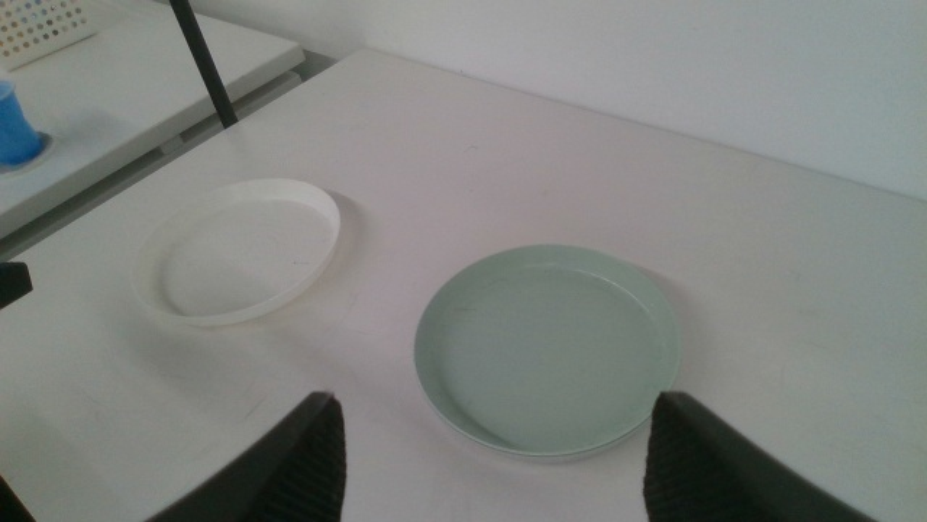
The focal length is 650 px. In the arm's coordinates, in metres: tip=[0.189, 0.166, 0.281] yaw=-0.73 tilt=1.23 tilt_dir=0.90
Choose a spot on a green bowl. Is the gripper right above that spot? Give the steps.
Green bowl: pixel (548, 348)
Spot straight below the gripper: below the image
Error right in the image ~ 0.015 m
Error up in the image ~ 0.253 m
Image right, in the arm's axes = (cos(yaw), sin(yaw)) = (cos(-0.73), sin(-0.73)) = (0.745, -0.667)
Image up, in the arm's axes = (-sin(yaw), cos(yaw)) = (0.667, 0.745)
Move = error right * image right + error up * image up = 0.015 * (0.745, -0.667) + 0.253 * (0.667, 0.745) = (0.180, 0.178) m
Target = tip + move = (0.189, 0.166) + (0.180, 0.178) = (0.369, 0.344) m
Distance to move = sqrt(0.180**2 + 0.178**2) = 0.253 m
Lined up (within 0.02 m)? 0.253 >= 0.02, so no
